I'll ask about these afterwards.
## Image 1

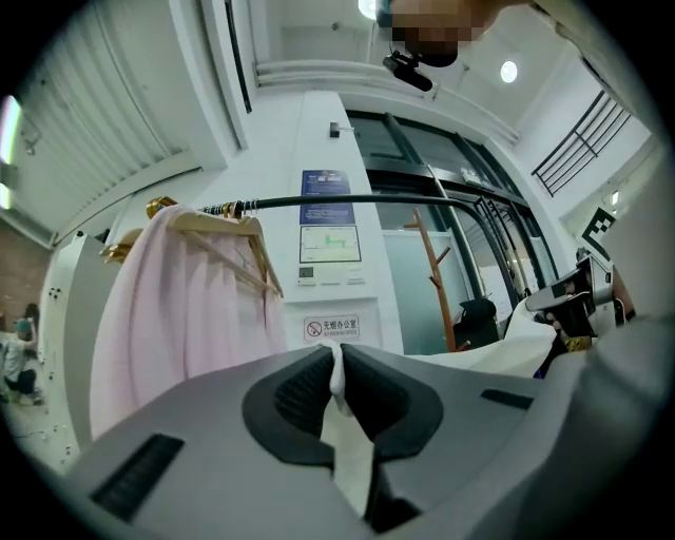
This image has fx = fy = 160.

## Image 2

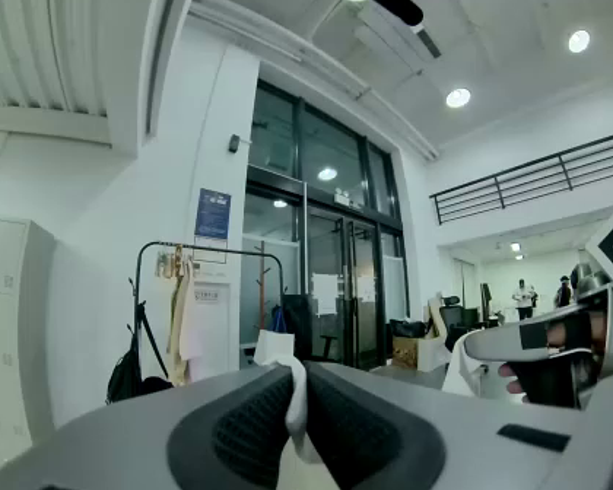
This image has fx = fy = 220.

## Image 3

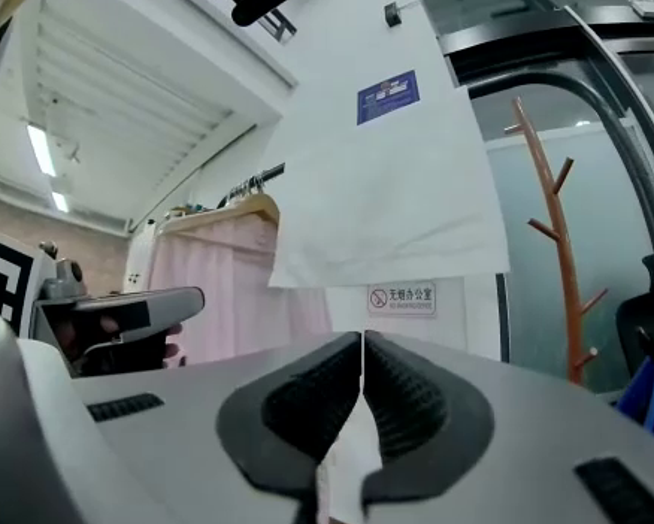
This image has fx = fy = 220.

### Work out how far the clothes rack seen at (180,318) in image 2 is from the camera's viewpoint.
107.1 centimeters

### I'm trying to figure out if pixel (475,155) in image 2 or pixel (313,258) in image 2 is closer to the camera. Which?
Pixel (313,258) in image 2

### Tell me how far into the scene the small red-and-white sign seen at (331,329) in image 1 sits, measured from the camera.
69.3 centimeters

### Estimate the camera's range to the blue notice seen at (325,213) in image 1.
85.4 centimeters

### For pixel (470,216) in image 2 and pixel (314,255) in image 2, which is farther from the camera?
Pixel (470,216) in image 2

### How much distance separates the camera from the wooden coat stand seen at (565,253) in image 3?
33.2 centimeters

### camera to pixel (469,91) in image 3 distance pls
25.2 centimeters

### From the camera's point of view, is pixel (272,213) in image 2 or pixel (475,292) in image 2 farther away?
Pixel (475,292) in image 2

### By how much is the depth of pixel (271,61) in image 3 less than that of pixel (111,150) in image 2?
31.2 centimeters

